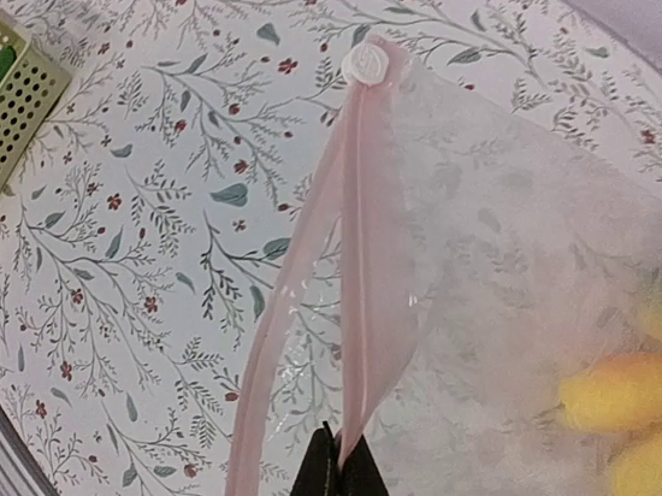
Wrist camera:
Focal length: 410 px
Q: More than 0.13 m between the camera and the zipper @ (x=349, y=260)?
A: yep
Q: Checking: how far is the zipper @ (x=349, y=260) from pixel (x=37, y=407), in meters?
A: 0.347 m
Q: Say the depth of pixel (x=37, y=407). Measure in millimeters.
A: 321 mm
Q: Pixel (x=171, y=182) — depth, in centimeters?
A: 33.4 cm
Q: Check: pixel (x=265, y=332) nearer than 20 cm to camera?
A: nope
